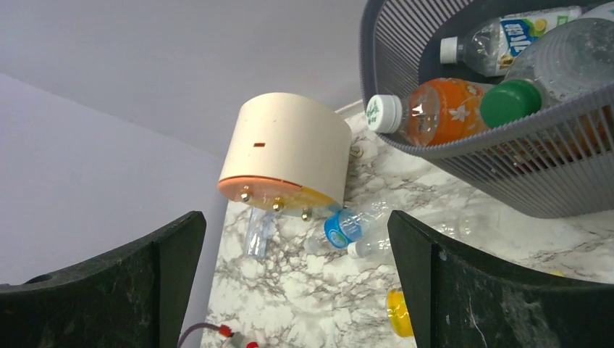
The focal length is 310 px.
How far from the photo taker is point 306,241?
0.659 metres

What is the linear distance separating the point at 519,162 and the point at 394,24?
0.685ft

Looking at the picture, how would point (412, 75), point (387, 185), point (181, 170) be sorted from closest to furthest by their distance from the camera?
1. point (412, 75)
2. point (387, 185)
3. point (181, 170)

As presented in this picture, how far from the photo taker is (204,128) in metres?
0.968

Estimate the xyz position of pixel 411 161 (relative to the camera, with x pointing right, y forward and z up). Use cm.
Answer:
(19.2, 58.9, 2.8)

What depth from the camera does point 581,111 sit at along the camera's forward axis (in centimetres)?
17.4

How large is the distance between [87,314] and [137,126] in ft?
3.440

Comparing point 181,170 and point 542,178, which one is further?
point 181,170

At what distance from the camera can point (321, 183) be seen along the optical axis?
21.56 inches

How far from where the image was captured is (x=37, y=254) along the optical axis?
29.47 inches

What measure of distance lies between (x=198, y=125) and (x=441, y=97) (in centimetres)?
84.0

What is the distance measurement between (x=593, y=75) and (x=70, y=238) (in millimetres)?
1023

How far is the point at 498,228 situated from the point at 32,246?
98.8 centimetres

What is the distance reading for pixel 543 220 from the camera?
0.408 m

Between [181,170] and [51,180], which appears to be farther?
[181,170]

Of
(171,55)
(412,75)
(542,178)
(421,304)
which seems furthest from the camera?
(171,55)

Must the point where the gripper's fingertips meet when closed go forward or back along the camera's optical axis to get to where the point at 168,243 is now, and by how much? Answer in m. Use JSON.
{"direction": "back", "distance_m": 0.039}

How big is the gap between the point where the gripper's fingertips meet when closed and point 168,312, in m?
0.065

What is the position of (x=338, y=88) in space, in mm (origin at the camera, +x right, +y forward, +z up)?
(68, 729, 204)

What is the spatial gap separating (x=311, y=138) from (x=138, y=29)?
413mm

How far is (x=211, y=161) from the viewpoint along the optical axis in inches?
44.19

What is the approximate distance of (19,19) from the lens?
62.0cm

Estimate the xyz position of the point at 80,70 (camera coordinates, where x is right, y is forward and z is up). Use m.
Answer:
(-0.555, 0.750, 0.255)

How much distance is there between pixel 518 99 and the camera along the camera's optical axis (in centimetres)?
18.9

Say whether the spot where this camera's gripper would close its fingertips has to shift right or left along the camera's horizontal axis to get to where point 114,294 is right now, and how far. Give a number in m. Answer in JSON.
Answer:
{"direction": "left", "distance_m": 0.043}

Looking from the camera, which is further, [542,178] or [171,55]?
[171,55]

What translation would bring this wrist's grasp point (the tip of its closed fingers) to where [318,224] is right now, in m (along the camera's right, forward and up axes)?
(0.029, 0.567, -0.091)
